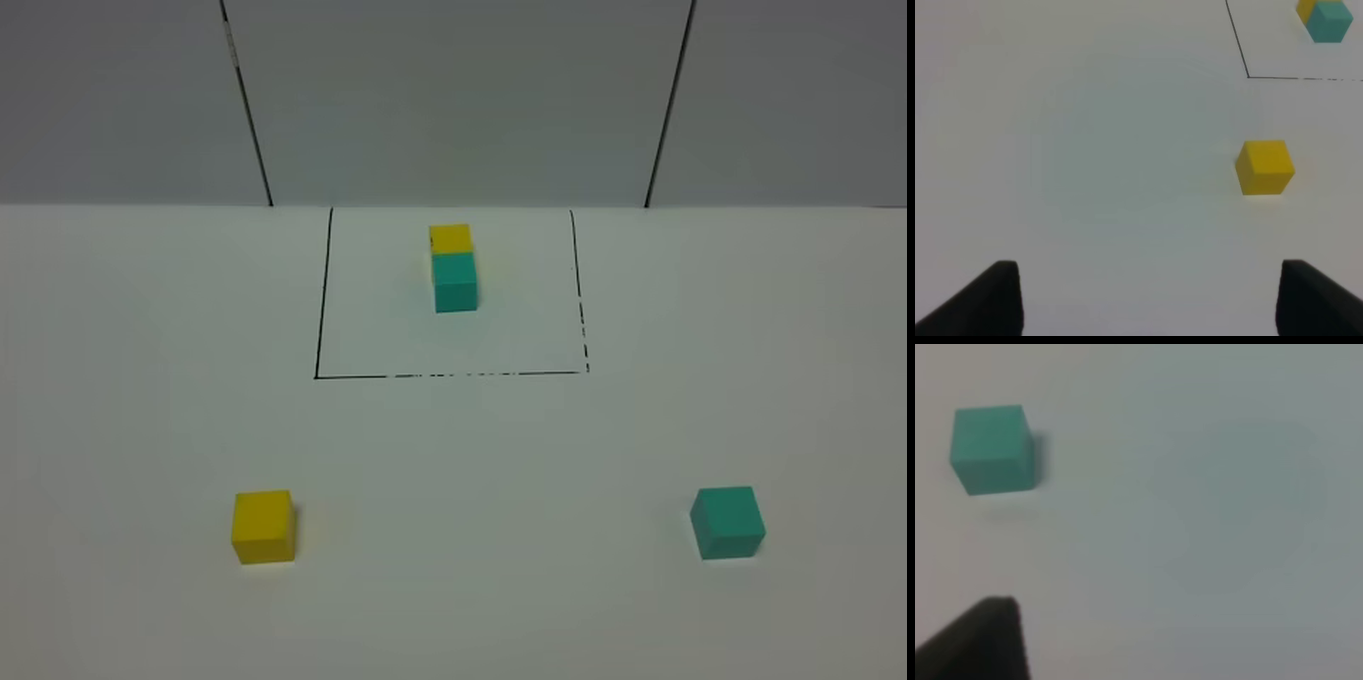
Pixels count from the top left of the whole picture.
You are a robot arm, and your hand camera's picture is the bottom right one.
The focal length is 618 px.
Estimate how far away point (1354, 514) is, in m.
0.41
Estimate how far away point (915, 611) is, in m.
0.36
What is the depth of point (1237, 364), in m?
0.48
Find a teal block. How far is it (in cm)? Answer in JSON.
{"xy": [992, 449], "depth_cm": 38.3}
